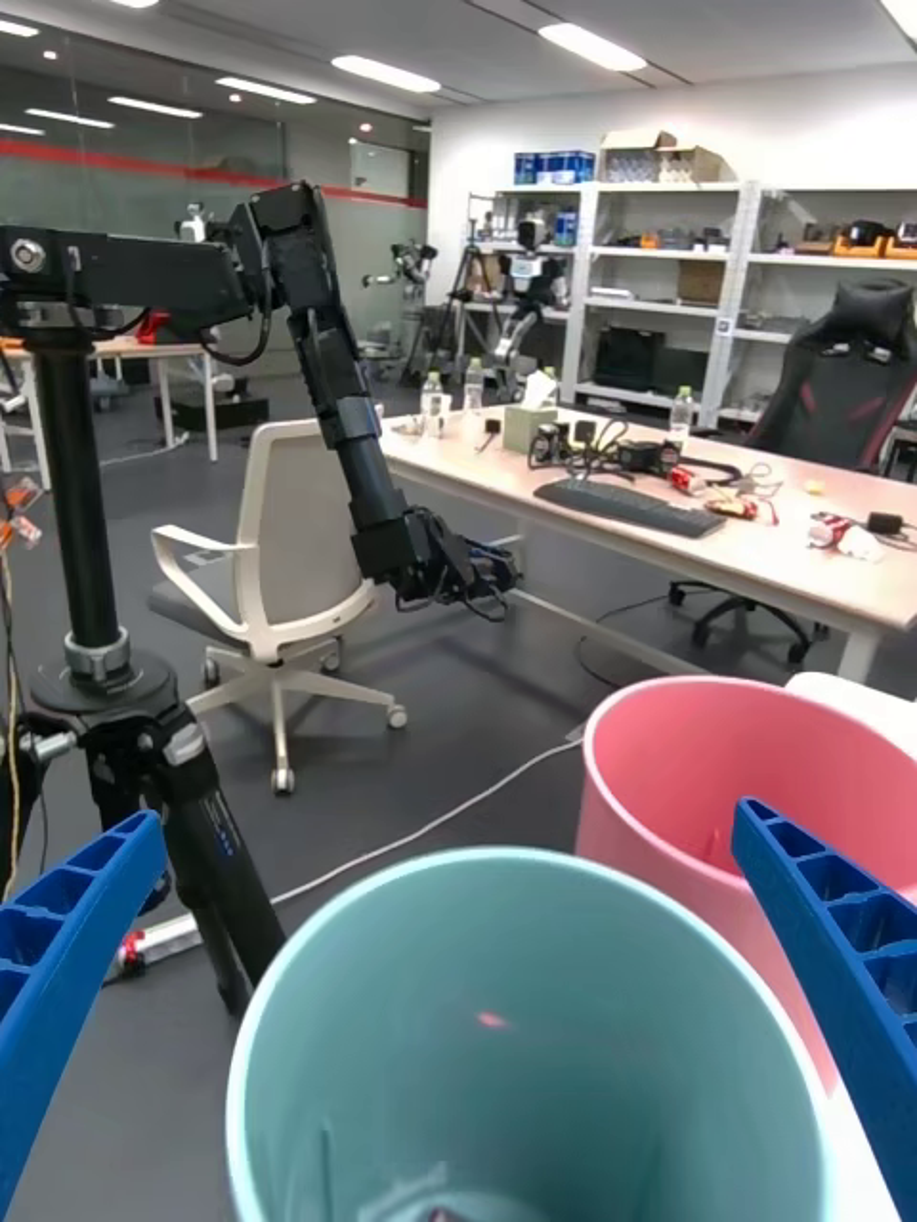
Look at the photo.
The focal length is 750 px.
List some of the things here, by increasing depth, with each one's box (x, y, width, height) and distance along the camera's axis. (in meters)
1. teal plastic bucket: [227, 850, 606, 372], 0.298 m
2. pink plastic bucket: [577, 676, 340, 412], 0.420 m
3. black tripod: [21, 306, 264, 708], 0.547 m
4. black keyboard: [535, 477, 189, 61], 1.761 m
5. white office chair: [149, 420, 258, 374], 1.859 m
6. tissue box: [502, 405, 56, 49], 2.227 m
7. plastic water bottle: [667, 386, 28, 63], 2.266 m
8. plastic water bottle: [420, 369, 23, 68], 2.300 m
9. plastic water bottle: [462, 357, 23, 55], 2.707 m
10. black gaming chair: [693, 281, 224, 383], 2.727 m
11. white metal shelf: [749, 252, 168, 19], 6.007 m
12. white metal shelf: [734, 328, 59, 18], 6.259 m
13. cardboard box: [678, 260, 48, 46], 6.581 m
14. white metal shelf: [575, 382, 99, 27], 6.953 m
15. white metal shelf: [585, 294, 131, 27], 7.048 m

